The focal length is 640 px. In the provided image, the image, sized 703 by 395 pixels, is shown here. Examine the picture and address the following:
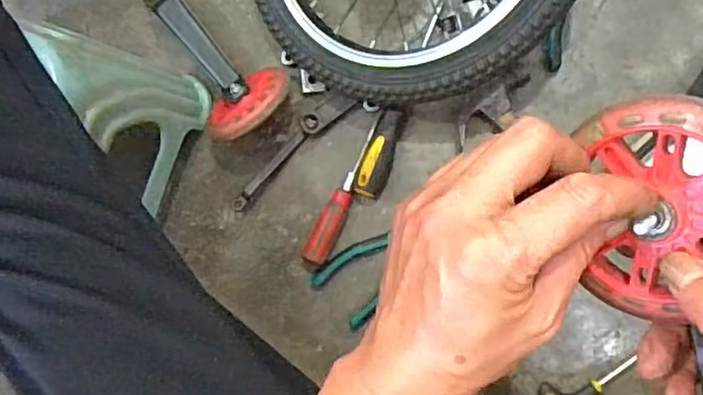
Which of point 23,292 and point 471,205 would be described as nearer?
point 471,205

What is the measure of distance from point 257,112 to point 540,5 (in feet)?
0.936

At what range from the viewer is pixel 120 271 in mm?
419

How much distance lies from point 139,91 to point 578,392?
538 mm

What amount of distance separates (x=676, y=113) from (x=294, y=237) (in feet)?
1.623

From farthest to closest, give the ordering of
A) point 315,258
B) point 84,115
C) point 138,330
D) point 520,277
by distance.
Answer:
point 315,258, point 84,115, point 138,330, point 520,277

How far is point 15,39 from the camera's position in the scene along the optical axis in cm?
52.1

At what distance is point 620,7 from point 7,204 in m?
0.621

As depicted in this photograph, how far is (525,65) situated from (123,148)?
412 mm

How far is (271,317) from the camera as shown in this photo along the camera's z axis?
709 mm

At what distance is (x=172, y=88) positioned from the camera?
66.6cm

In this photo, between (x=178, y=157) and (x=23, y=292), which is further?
(x=178, y=157)

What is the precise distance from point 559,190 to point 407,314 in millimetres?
84

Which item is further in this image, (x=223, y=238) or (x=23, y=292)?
(x=223, y=238)

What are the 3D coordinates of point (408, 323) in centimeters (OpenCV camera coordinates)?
(2.5, 5.6, 27.9)

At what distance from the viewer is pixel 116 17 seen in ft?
2.493

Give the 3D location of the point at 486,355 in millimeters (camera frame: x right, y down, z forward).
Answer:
(57, 67, 267)

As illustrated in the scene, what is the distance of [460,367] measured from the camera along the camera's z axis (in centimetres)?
26.8

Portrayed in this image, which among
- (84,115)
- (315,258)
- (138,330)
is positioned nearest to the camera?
(138,330)

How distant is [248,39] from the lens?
0.739m

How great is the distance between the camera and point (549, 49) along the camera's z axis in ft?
2.220

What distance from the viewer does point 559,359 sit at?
671mm

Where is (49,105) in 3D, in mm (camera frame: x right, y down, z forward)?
(-231, -70, 487)
